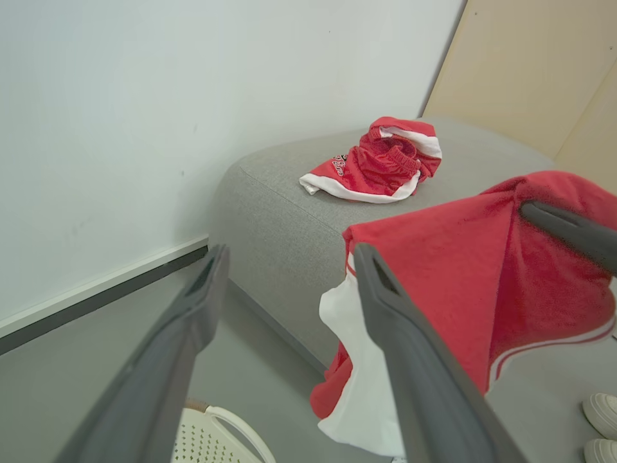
From the camera, how far is the spot at pixel x=268, y=105 (centimeters)?
Answer:
around 75.7 centimeters
Is the camera closer to the spot at pixel x=319, y=107 than to the spot at pixel x=49, y=343? Reply YES or NO.
Answer:
NO
How far back from the lens is the spot at pixel x=222, y=411 (centimeters)?
Answer:
around 38.7 centimeters
Tell me: the spot at pixel x=536, y=418 or the spot at pixel x=443, y=240, which is nearer the camera?
Answer:
the spot at pixel x=443, y=240
What distance is the spot at pixel x=303, y=326 from the camera at (centimeters)?
Answer:
around 53.8 centimeters
